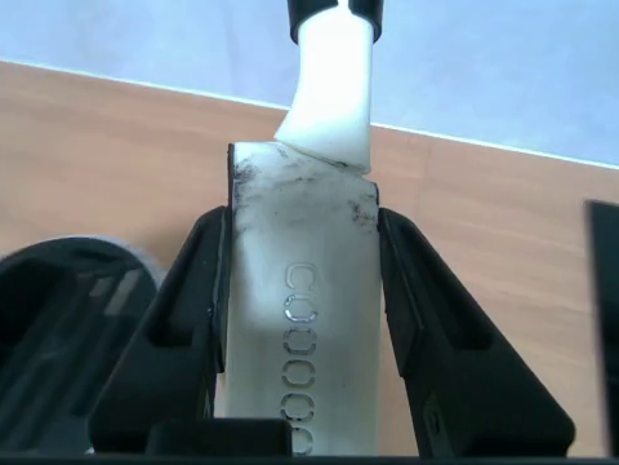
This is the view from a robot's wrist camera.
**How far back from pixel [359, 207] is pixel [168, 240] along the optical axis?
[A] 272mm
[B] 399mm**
B

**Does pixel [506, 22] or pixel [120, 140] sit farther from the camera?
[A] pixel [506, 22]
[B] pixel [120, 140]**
B

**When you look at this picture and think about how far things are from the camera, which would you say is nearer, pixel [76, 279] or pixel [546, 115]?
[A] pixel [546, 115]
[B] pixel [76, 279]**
B

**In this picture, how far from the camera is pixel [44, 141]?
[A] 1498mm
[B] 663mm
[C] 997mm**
B

